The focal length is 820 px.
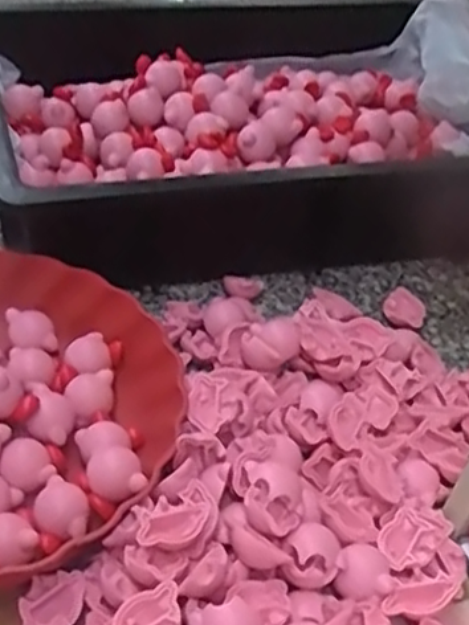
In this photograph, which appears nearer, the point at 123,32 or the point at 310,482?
the point at 310,482

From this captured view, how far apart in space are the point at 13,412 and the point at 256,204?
0.214 m

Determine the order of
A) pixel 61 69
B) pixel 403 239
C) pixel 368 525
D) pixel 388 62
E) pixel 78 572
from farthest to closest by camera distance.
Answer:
pixel 388 62 → pixel 61 69 → pixel 403 239 → pixel 368 525 → pixel 78 572

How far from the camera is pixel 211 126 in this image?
1.992ft

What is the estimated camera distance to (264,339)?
0.515 meters

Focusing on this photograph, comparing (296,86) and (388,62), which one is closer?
(296,86)

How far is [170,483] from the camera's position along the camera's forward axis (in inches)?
15.50

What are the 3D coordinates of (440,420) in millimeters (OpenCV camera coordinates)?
(119, 63, 477)

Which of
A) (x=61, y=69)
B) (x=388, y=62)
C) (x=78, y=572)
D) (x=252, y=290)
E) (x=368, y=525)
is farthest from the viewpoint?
(x=388, y=62)

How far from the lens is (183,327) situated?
53.0 centimetres

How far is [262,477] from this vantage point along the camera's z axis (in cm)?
39.5

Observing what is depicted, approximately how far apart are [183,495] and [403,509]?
116 millimetres

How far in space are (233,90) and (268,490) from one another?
0.348 metres

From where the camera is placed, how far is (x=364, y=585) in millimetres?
385

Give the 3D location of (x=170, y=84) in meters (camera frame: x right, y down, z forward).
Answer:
(-0.049, -0.171, 0.632)

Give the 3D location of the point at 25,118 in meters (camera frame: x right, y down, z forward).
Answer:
(-0.158, -0.145, 0.623)

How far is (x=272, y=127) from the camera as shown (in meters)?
0.613

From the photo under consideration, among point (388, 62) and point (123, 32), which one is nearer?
point (123, 32)

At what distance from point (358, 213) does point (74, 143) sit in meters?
0.215

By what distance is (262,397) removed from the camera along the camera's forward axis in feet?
1.574

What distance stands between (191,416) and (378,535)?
11.5 centimetres

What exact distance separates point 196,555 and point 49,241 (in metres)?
0.266

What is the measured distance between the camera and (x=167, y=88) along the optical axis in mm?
630
